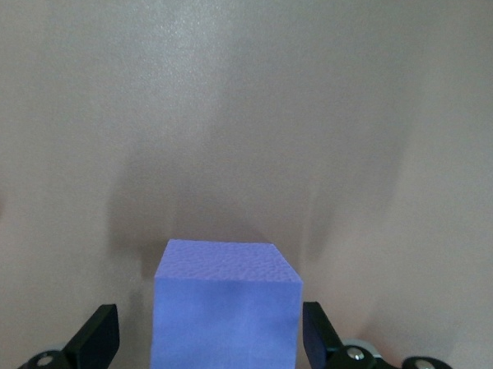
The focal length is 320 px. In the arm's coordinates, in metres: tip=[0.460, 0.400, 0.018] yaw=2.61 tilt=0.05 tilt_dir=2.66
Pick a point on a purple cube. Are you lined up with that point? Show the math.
Purple cube: at (225, 315)
Where the gripper would land: (210, 308)
Gap right in the image ≈ 0.005 m
Gap up in the image ≈ 0.018 m (measured parallel to the ground, though from here the point appears below the landing spot)
Image right, in the arm's axes = (cos(yaw), sin(yaw)) = (cos(2.61), sin(2.61)) = (-0.862, 0.507)
Image up, in the arm's axes = (-sin(yaw), cos(yaw)) = (-0.507, -0.862)
Move = gap right · image right + gap up · image up = 0.005 · (-0.862, 0.507) + 0.018 · (-0.507, -0.862) = (-0.013, -0.013) m
Goal = tip + move = (0.460, 0.400) + (-0.013, -0.013) = (0.447, 0.387) m
Length of the move = √((-0.013)² + (-0.013)²) = 0.018 m
Lined up (within 0.02 m)? 0.018 < 0.02, so yes
